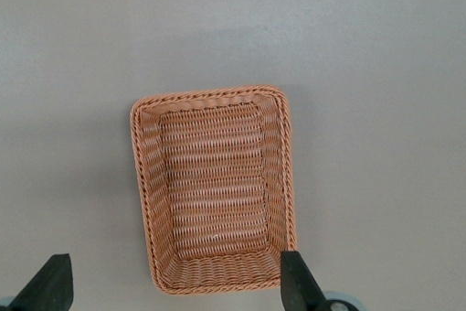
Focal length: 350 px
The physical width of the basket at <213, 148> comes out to 241 mm.
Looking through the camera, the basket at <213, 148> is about 607 mm away.
